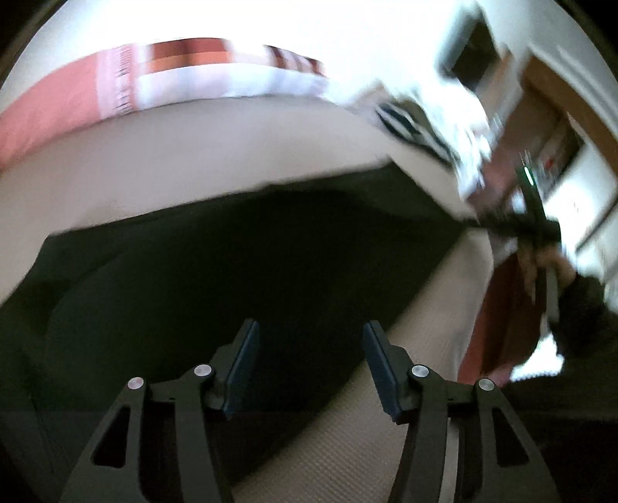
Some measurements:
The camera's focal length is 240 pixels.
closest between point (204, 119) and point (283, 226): point (283, 226)
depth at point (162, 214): 18.5 cm
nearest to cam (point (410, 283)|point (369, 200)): point (410, 283)
